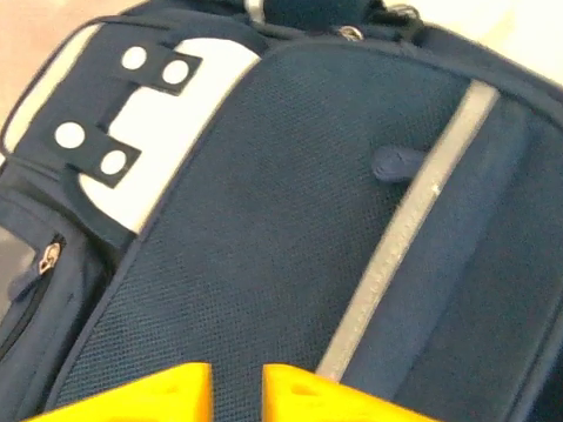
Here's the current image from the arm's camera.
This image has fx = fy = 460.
Question: After spinning the image a half circle, would the flap pocket at x=1, y=302 lie left or right of centre?
Answer: right

Question: Of the right or left border of the picture, which does the flap pocket at x=1, y=302 sit away from?
Answer: right

